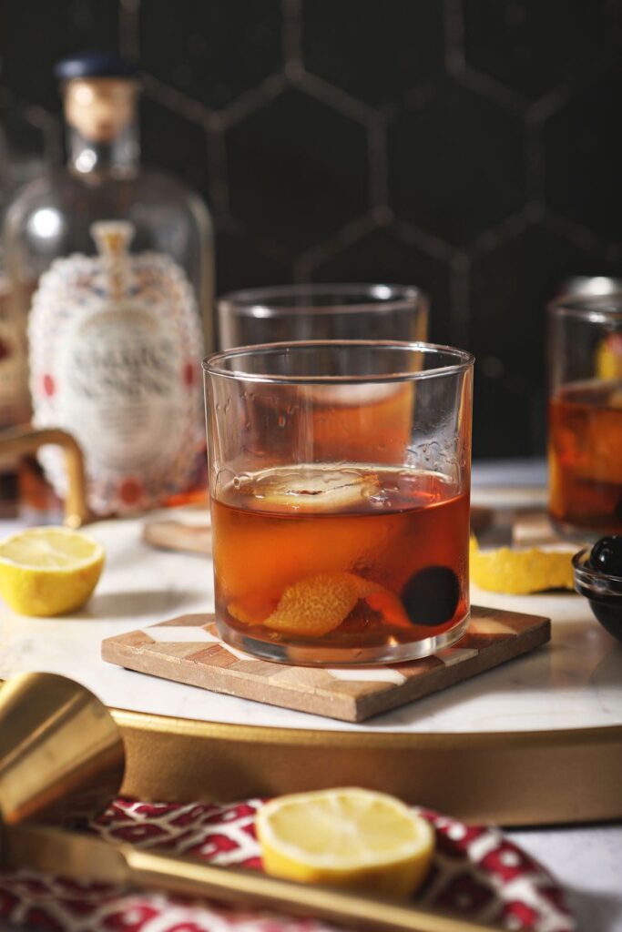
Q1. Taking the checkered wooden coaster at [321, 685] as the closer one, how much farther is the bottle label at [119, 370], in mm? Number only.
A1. 310

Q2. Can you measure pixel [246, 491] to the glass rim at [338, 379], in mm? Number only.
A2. 55

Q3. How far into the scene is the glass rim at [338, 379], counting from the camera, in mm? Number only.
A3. 573

